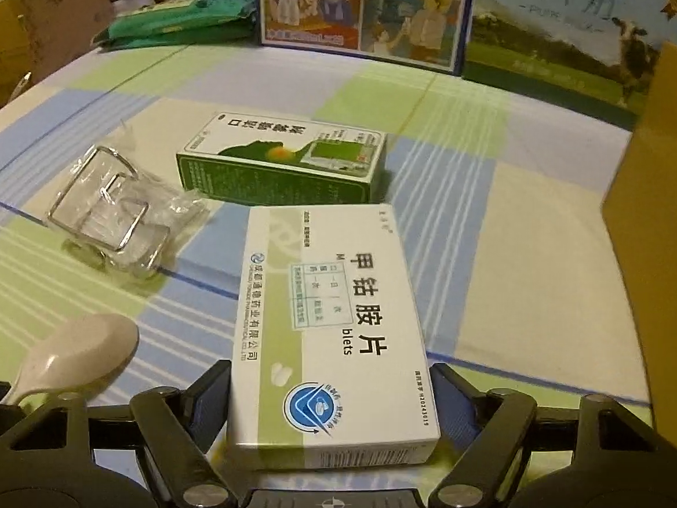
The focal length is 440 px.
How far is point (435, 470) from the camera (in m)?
0.147
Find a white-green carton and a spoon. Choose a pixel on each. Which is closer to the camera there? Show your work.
White-green carton: pixel (331, 377), depth ≈ 13.5 cm
Spoon: pixel (96, 345), depth ≈ 16.8 cm
Depths: 13.5 < 16.8
Closer to the camera: white-green carton
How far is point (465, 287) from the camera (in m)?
0.211
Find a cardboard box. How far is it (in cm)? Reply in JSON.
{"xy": [251, 159], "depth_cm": 23.0}
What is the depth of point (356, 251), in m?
0.172
